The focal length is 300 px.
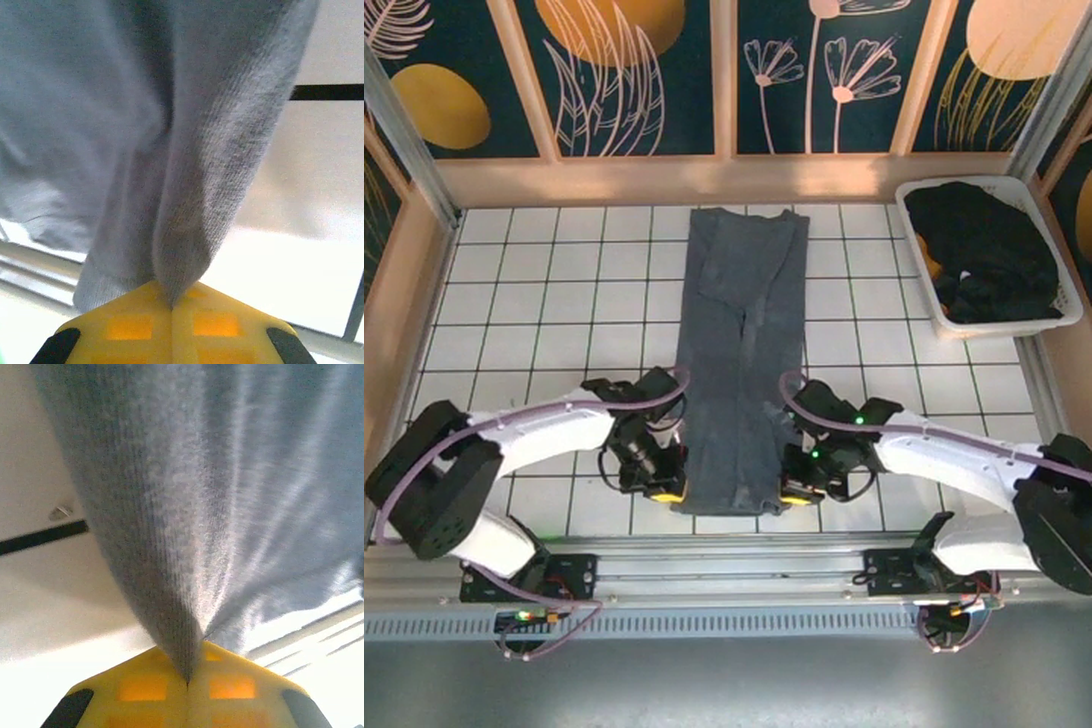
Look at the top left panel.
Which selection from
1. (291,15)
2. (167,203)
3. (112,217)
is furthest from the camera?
(112,217)

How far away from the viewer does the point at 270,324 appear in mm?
64

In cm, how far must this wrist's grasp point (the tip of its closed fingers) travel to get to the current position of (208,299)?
2.1

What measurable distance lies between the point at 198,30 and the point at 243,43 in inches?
0.43

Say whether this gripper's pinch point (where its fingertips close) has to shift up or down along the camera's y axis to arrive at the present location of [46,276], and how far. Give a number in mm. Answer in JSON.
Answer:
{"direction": "down", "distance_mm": 27}

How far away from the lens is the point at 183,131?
0.077 metres

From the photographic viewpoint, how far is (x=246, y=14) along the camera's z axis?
0.204 ft

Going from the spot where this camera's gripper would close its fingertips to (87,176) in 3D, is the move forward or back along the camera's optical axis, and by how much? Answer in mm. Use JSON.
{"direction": "forward", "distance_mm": 20}

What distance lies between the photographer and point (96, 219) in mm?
124

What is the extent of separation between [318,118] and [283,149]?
0.47 inches

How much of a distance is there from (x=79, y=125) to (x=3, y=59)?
0.110ft

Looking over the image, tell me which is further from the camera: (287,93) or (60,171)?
(60,171)

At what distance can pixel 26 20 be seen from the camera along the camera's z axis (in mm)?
86

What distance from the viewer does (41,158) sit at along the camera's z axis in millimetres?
117

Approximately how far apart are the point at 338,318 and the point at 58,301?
0.603 feet

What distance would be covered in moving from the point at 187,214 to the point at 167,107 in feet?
0.099

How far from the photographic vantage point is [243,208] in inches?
4.02

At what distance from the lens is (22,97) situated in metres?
0.105

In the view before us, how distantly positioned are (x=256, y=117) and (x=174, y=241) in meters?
0.040

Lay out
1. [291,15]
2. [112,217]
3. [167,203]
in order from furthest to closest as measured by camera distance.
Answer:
[112,217], [167,203], [291,15]

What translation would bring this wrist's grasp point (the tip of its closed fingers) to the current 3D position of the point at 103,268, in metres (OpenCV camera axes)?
(-0.027, -0.002, 0.021)

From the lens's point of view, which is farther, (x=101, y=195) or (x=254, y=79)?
(x=101, y=195)

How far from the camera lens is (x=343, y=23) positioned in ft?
0.211

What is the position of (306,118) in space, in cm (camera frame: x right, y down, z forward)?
(3.2, -1.6, 7.8)

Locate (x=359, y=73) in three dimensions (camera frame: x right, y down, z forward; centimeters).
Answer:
(3.9, -2.4, 6.9)

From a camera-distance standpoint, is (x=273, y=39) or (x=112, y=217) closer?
(x=273, y=39)

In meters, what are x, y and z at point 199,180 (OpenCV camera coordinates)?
(0.005, 0.000, 0.078)
